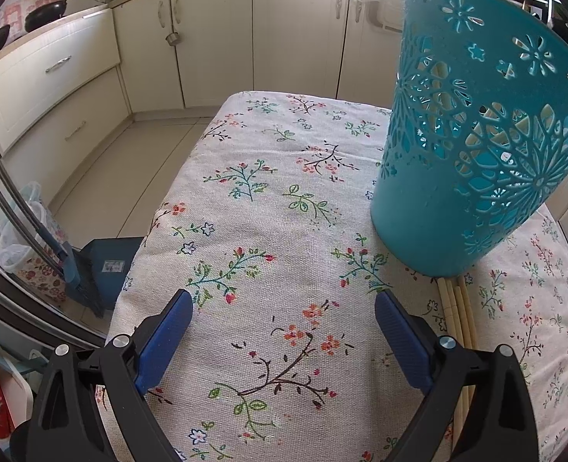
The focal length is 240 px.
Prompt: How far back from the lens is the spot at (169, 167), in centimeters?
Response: About 84.8 cm.

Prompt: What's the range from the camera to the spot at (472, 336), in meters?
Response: Its depth is about 0.109 m.

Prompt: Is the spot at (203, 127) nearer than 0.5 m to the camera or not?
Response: no

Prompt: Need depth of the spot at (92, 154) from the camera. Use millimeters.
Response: Maybe 848 mm.

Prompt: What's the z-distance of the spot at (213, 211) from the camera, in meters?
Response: 0.160 m from the camera.

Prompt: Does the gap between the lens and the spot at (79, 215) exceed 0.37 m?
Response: yes

